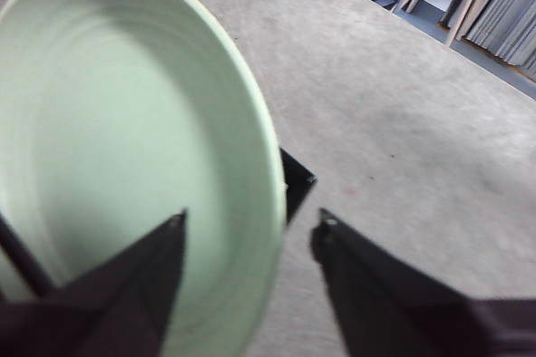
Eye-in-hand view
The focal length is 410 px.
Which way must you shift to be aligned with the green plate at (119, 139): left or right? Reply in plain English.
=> Aligning the TCP with the green plate at (119, 139) requires a shift to the left.
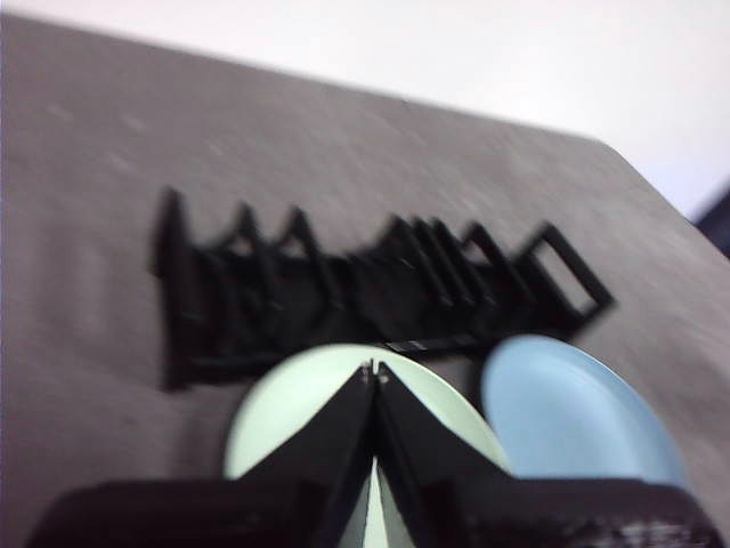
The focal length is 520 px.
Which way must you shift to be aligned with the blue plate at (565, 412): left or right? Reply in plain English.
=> Aligning the TCP with the blue plate at (565, 412) requires a shift to the right.
